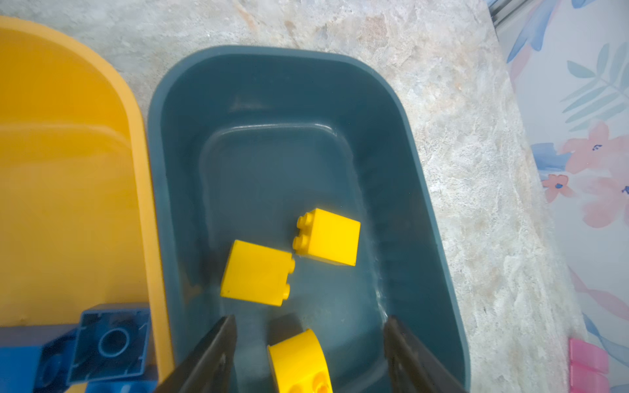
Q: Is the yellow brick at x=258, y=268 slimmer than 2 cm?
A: no
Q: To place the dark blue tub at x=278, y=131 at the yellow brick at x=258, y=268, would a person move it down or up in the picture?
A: down
